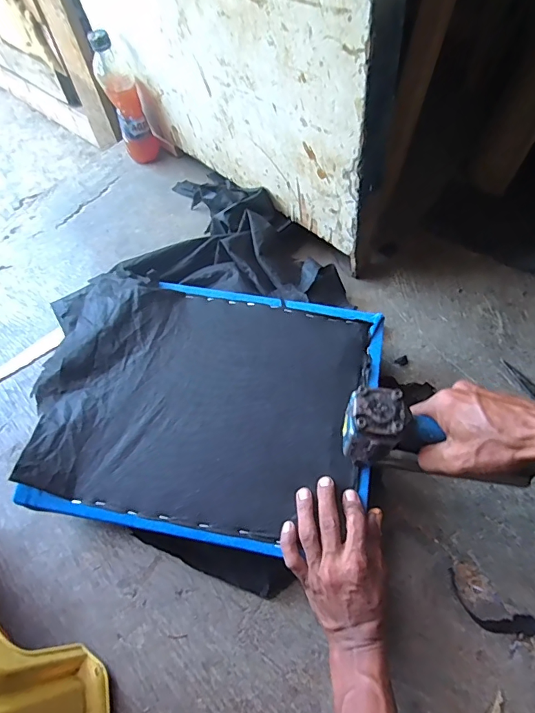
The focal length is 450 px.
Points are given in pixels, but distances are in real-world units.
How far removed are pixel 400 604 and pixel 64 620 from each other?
0.39 m

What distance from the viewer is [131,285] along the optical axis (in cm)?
59.8

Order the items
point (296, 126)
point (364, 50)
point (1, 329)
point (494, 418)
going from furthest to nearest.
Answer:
point (1, 329) > point (296, 126) > point (364, 50) > point (494, 418)

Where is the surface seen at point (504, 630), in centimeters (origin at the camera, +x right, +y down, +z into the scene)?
(26.1, 30.0, 49.0)

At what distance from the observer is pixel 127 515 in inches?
19.43

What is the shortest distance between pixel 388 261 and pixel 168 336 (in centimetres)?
38.0

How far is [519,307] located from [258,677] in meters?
0.60

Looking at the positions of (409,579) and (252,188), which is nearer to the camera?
(409,579)

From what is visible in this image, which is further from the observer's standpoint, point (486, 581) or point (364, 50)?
point (486, 581)

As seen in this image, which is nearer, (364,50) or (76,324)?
(364,50)

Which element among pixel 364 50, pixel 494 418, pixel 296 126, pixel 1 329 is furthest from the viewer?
pixel 1 329

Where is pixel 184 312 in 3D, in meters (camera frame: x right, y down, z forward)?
(-0.111, -0.059, 0.597)

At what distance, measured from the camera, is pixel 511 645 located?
1.584 feet

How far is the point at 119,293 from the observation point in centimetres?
59.1

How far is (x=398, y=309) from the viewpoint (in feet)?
2.26

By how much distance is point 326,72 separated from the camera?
18.48 inches

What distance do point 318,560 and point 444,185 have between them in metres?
0.63

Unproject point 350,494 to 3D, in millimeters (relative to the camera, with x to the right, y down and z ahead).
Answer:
(91, 151, 489)

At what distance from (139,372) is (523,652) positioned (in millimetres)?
534

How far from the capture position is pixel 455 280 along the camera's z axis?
2.321ft

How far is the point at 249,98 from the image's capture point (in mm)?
587

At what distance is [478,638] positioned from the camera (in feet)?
1.59

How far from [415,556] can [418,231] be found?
49.4cm
